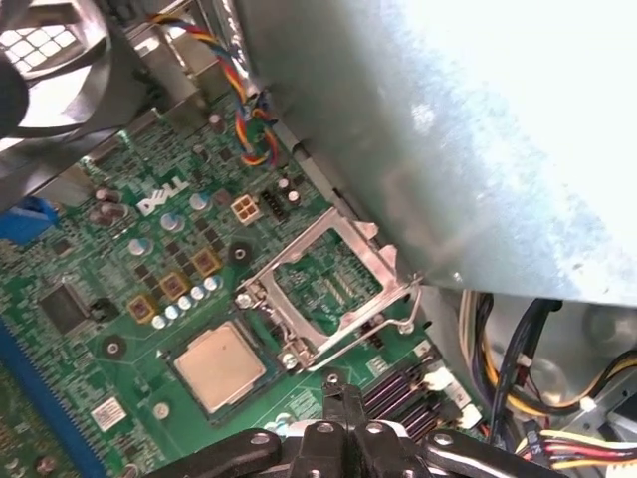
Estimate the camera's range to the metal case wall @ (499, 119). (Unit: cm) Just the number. 6.0
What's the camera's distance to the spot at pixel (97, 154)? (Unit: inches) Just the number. 7.3
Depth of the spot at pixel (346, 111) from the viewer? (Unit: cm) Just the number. 11.6
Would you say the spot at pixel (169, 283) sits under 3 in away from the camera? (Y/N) N
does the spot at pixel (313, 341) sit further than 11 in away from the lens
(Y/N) N
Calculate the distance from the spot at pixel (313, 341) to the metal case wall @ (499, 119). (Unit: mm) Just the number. 142
